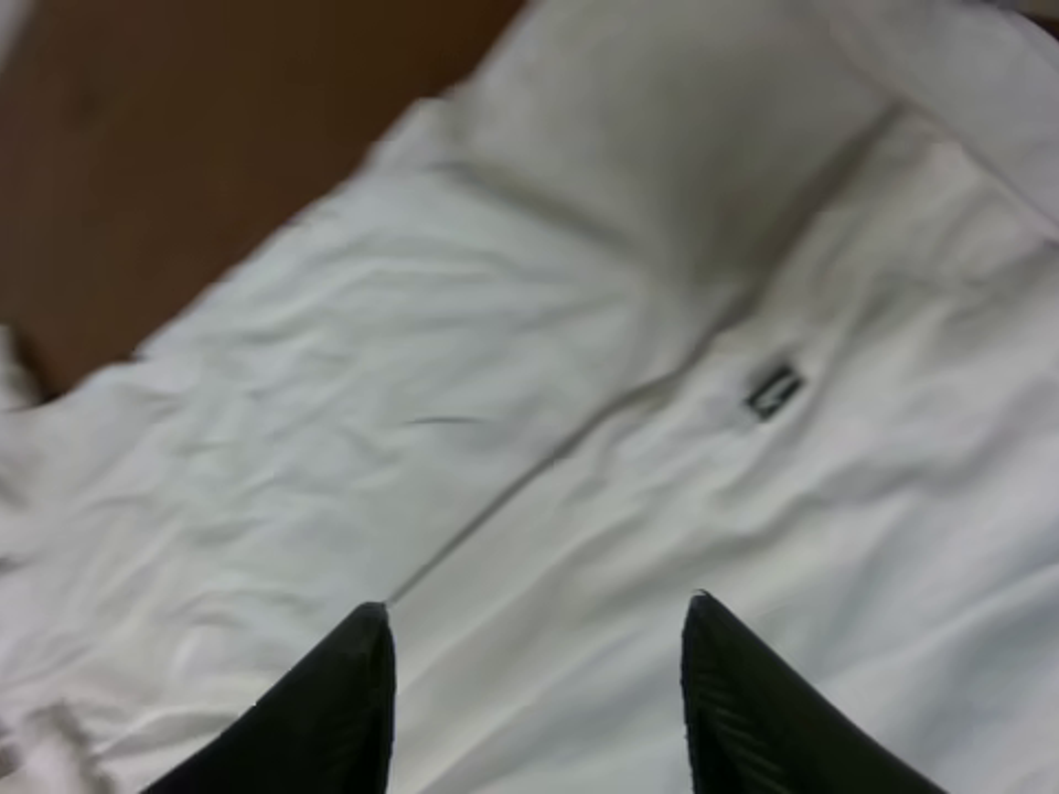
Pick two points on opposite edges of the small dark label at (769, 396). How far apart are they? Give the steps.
Actual size ≈ 1.7 cm
Edge pixels: (754, 412), (795, 371)
Size in the image = √((795 − 754)² + (412 − 371)²) = 58 px
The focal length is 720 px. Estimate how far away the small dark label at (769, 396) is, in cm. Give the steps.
Depth = focal length × actual size / size in the image = 720 × 1.7 / 58 = 21.1 cm
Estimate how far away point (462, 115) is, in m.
0.277
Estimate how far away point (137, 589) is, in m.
0.355
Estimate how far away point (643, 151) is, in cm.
24.2
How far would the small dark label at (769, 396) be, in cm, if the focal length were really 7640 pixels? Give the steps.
Depth = focal length × actual size / size in the image = 7640 × 1.7 / 58 = 223.9 cm
